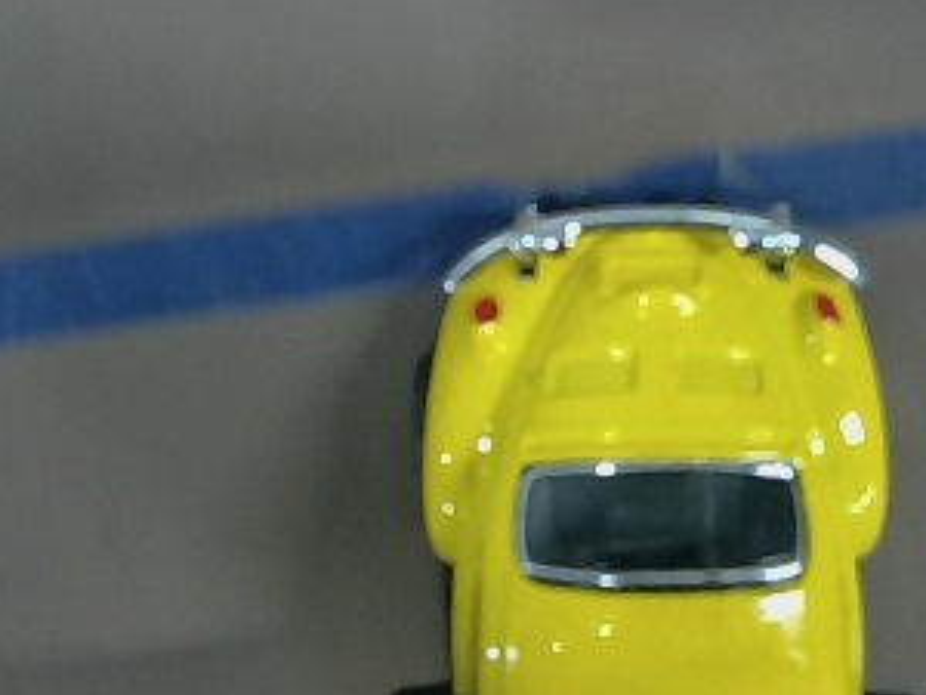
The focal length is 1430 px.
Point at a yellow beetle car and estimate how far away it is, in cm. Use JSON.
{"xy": [659, 430], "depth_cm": 13.7}
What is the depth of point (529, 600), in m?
0.132
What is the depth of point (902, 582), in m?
0.176
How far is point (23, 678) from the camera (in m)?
0.179
